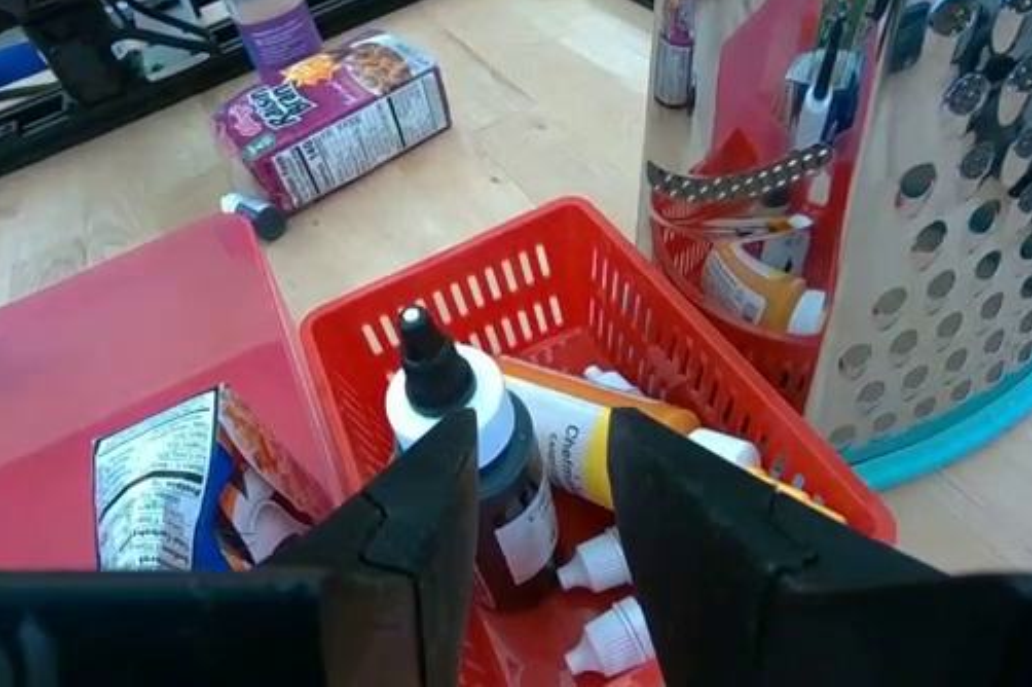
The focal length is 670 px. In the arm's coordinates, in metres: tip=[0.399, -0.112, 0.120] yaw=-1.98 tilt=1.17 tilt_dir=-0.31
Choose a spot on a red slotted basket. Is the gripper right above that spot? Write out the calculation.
Red slotted basket: pixel (640, 358)
Going straight down, the gripper lands at: (594, 645)
Gap right in the image ≈ 0.027 m
Gap up in the image ≈ 0.088 m
Image right, in the arm's axes = (cos(yaw), sin(yaw)) = (cos(-1.98), sin(-1.98)) = (-0.398, -0.917)
Image up, in the arm's axes = (-sin(yaw), cos(yaw)) = (0.917, -0.398)
Move = gap right · image right + gap up · image up = 0.027 · (-0.398, -0.917) + 0.088 · (0.917, -0.398) = (0.070, -0.060) m
Target = tip + move = (0.399, -0.112) + (0.070, -0.060) = (0.469, -0.172) m
Distance to move = √(0.070² + (-0.060)²) = 0.092 m
Lined up (within 0.02 m)? 0.092 ≥ 0.02, so no
